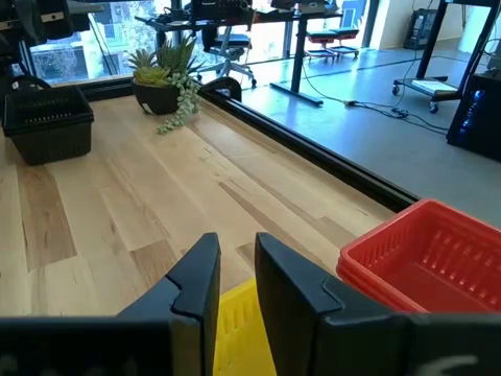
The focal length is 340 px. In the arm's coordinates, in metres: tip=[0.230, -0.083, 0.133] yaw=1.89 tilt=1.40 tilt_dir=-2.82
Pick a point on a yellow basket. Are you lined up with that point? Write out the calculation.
Yellow basket: at (244, 359)
Where the gripper would land, going straight down: below the picture
Gap right in the picture ≈ 0.013 m
Gap up in the picture ≈ 0.053 m
Picture right, in the arm's axes = (cos(yaw), sin(yaw)) = (cos(1.89), sin(1.89)) = (-0.314, 0.949)
Picture up, in the arm's axes = (-sin(yaw), cos(yaw)) = (-0.949, -0.314)
Move = gap right * picture right + gap up * picture up = 0.013 * (-0.314, 0.949) + 0.053 * (-0.949, -0.314) = (-0.054, -0.004) m
Target = tip + move = (0.230, -0.083) + (-0.054, -0.004) = (0.176, -0.087) m
Length of the move = sqrt((-0.054)^2 + (-0.004)^2) = 0.054 m
Lined up (within 0.02 m)? 0.054 >= 0.02, so no
